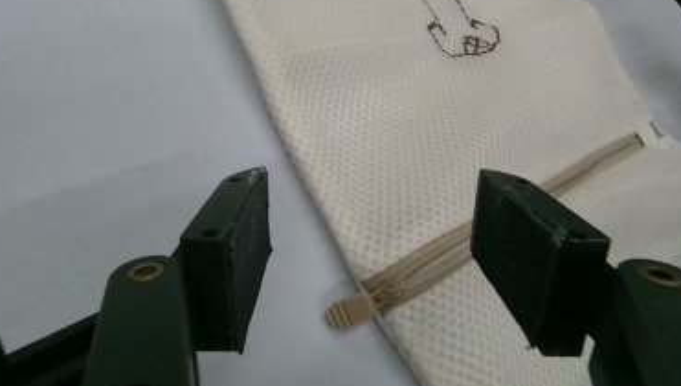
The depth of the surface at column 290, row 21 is 0.202m.
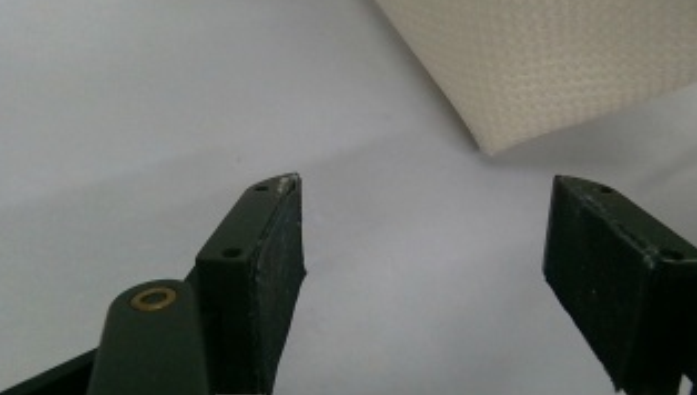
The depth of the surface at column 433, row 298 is 0.154m.
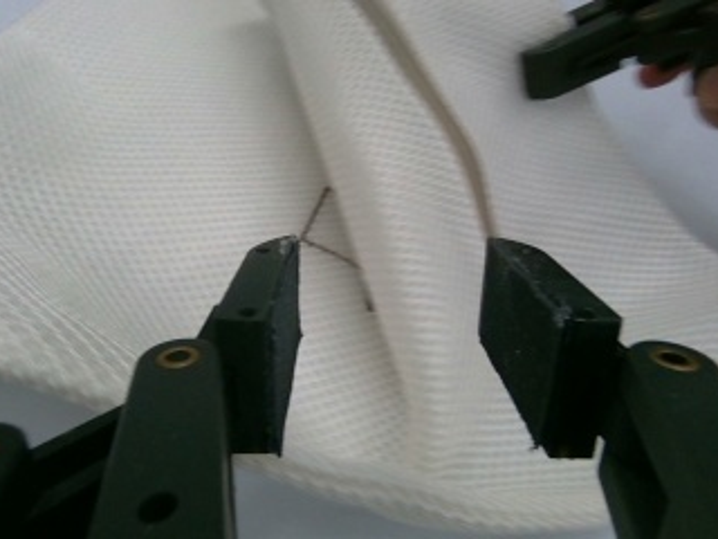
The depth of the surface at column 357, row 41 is 0.197m.
